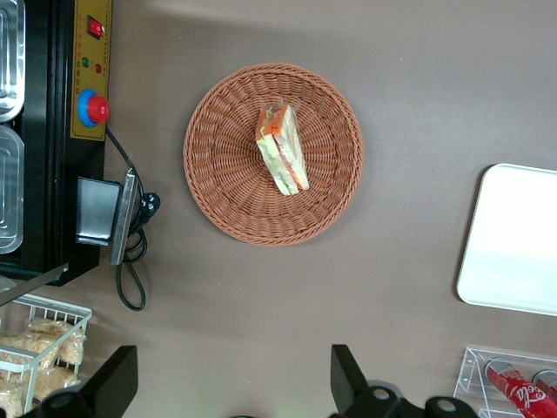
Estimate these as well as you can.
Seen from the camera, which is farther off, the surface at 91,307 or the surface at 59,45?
The surface at 91,307
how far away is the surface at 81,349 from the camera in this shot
628 mm
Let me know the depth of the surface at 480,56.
568 mm
